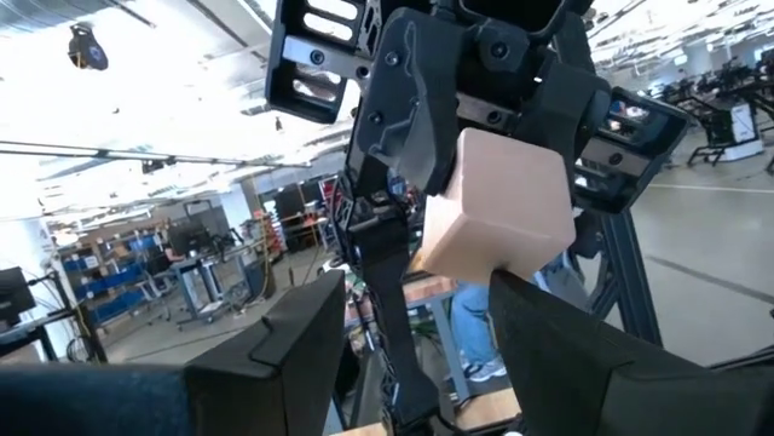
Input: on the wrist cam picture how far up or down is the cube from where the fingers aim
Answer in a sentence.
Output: Go 2.6 cm up.
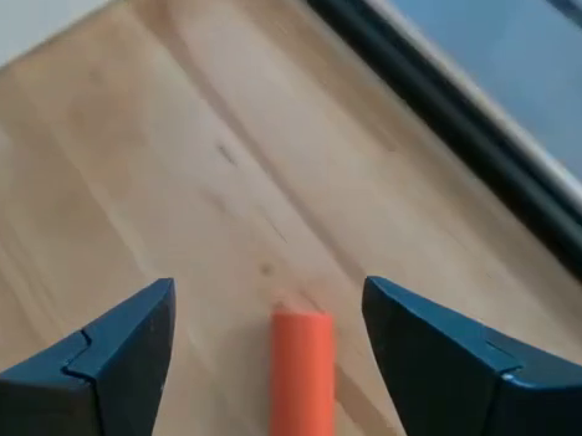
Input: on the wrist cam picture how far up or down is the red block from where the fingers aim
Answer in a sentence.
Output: Go 7.1 cm down.
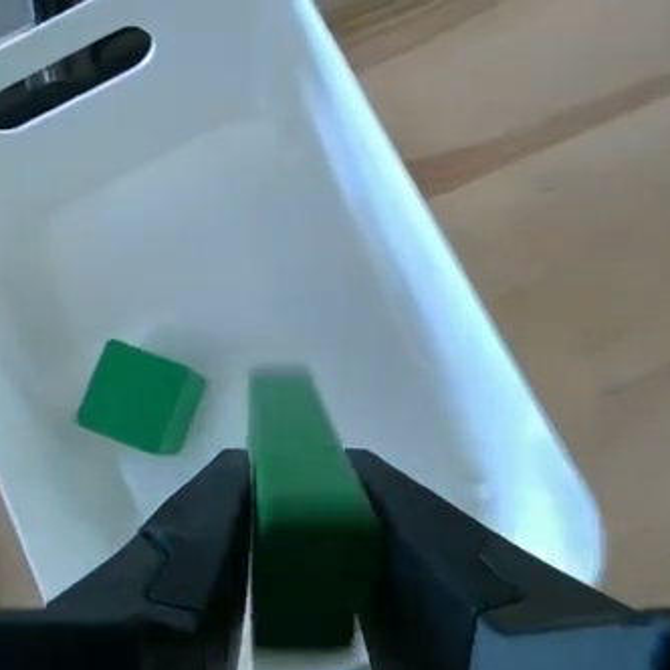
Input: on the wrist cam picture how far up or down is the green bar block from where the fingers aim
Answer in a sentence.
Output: Go 1.2 cm up.
